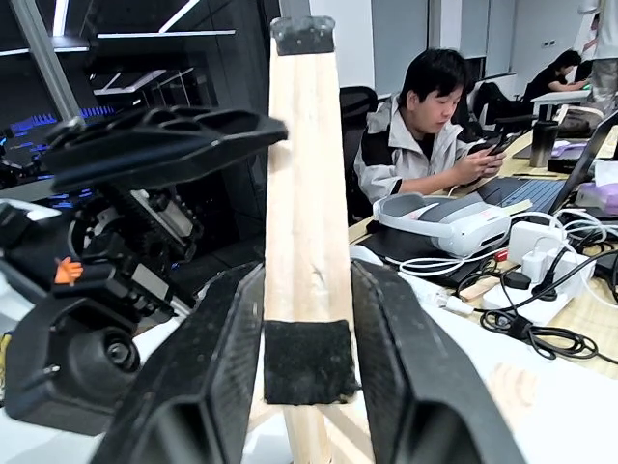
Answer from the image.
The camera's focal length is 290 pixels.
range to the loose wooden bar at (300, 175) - 4.4 inches.
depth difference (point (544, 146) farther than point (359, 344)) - 41.6 inches.
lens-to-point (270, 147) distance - 4.7 inches.
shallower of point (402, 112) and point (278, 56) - Point (278, 56).
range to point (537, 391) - 14.3 inches.
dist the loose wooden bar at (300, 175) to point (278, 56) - 2.4 inches.
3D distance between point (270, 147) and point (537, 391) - 17.6 inches.
